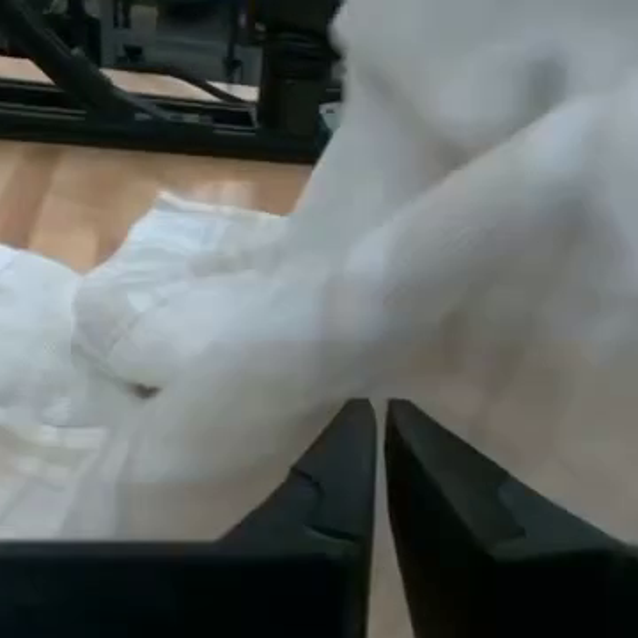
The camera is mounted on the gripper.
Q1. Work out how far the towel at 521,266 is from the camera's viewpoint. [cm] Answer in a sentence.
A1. That's 11.0 cm.

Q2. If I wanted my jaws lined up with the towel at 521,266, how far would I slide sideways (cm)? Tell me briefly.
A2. Best guess: 2.6 cm right.

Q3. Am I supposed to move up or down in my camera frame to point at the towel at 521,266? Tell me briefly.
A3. In the picture, up.

